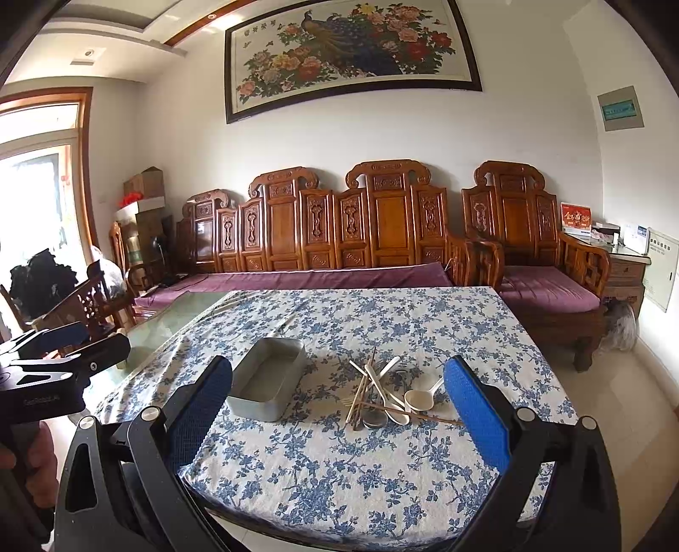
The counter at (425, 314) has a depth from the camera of 73.5 cm.
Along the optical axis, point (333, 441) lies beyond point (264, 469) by 5.2 cm.
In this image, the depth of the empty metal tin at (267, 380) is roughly 53.4 cm.
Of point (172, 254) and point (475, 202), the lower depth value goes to point (475, 202).
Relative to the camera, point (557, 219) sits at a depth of 120.8 cm.
